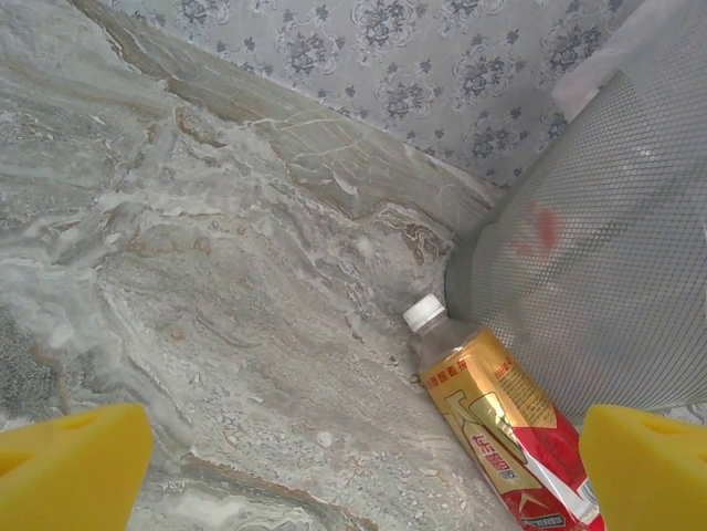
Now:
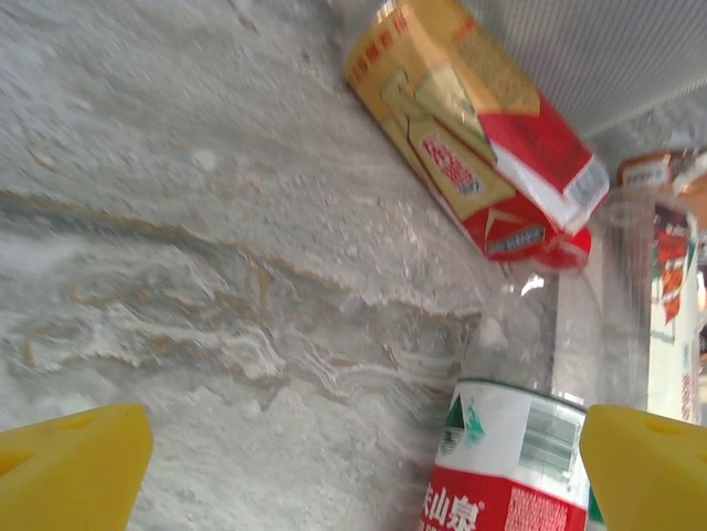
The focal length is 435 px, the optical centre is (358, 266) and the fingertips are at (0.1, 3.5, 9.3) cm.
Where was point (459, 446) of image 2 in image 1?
out of view
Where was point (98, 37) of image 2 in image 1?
[271, 352]
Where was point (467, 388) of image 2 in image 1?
out of view
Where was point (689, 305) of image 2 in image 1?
out of view
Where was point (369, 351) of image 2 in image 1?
out of view
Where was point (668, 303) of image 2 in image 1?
out of view
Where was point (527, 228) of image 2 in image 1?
[551, 515]
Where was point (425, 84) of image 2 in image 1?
[477, 402]
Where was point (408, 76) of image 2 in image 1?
[465, 395]
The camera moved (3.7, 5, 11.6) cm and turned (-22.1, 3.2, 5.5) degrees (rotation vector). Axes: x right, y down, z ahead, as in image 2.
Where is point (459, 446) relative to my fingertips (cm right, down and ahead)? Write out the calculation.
In image 1: out of view, so can't triangulate
Estimated depth ≈ 18.9 cm
Right of the camera = (x - centre x) * depth / focal length = (459 - 358) * 18.9 / 435 = 4.4 cm
Down from the camera = (y - centre y) * depth / focal length = (446 - 266) * 18.9 / 435 = 7.8 cm
From the fingertips = (right, down, depth) - fingertips = (4.4, 7.8, 18.9) - (0.1, 3.5, 9.3) = (4.3, 4.3, 9.6) cm
Between the fingers? no
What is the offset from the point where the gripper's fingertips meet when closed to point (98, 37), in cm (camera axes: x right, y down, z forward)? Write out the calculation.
In image 1: (271, 352)
Lens distortion: small
Corrected for the turn = (271, 352) rotated by (22.1, -3.2, -5.5) degrees = (246, 192)
Parallax in y = 192 - 37 = 155 px
Pixels from centre = 192 - 266 = -74 px
Depth = (focal length * move down - pixels from centre * move ahead) / parallax = (435 * 5 - (-74) * 11.6) / 155 = (2175 - (-858.4)) / 155 = 3033.4 / 155 = 19.6 cm
Right of the camera ≈ -11.9 cm
Down from the camera ≈ -10.5 cm
From the fingertips = (right, down, depth) - fingertips = (-11.9, -10.5, 19.6) - (0.1, 3.5, 9.3) = (-12.0, -14.0, 10.3) cm
Between the fingers? no
